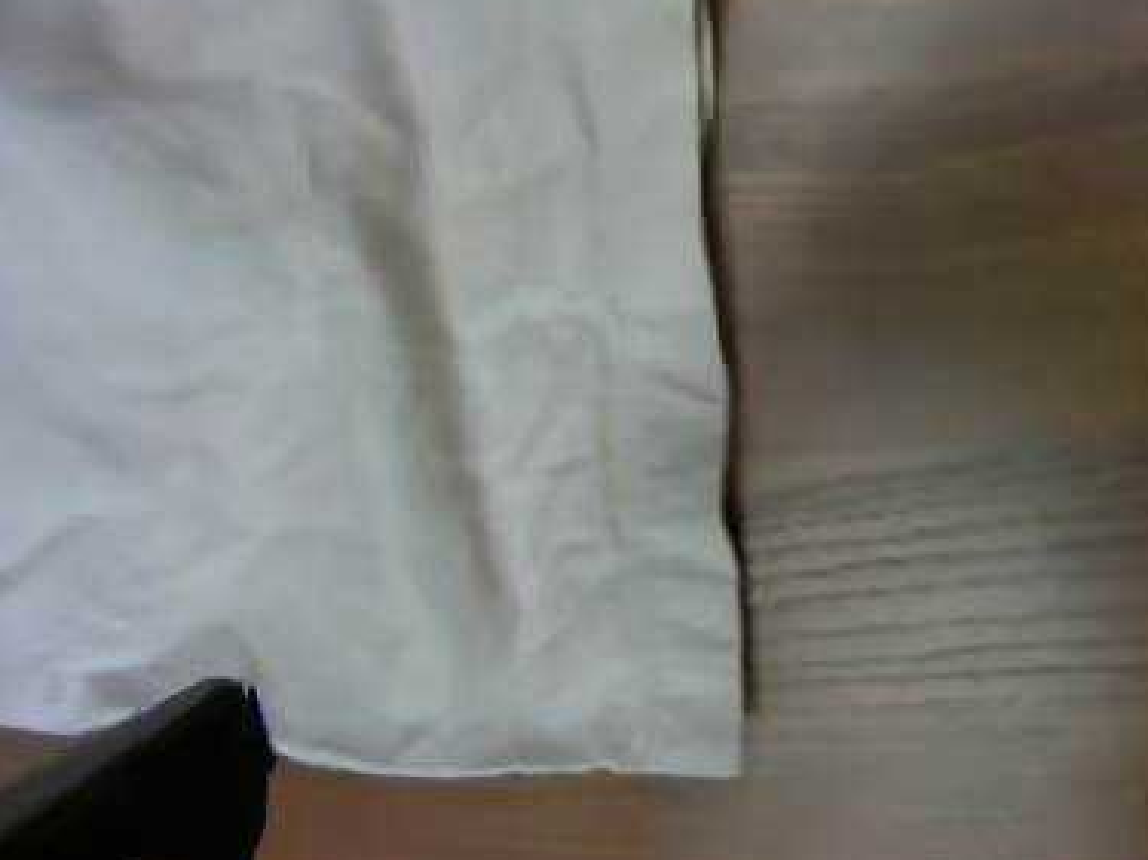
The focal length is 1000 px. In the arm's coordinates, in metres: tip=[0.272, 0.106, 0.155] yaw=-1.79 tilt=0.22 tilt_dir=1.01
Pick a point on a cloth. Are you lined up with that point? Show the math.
Cloth: pixel (234, 347)
Going straight down, the gripper lands at: (859, 288)
Error right in the picture ≈ -0.183 m
Error up in the picture ≈ -0.029 m
Picture right, in the arm's axes = (cos(yaw), sin(yaw)) = (cos(-1.79), sin(-1.79)) = (-0.217, -0.976)
Picture up, in the arm's axes = (-sin(yaw), cos(yaw)) = (0.976, -0.217)
Move = error right × picture right + error up × picture up = -0.183 × (-0.217, -0.976) + (-0.029) × (0.976, -0.217) = (0.011, 0.185) m
Target = tip + move = (0.272, 0.106) + (0.011, 0.185) = (0.283, 0.291) m
Length of the move = √(0.011² + 0.185²) = 0.185 m
Lined up (within 0.02 m)? 0.185 ≥ 0.02, so no
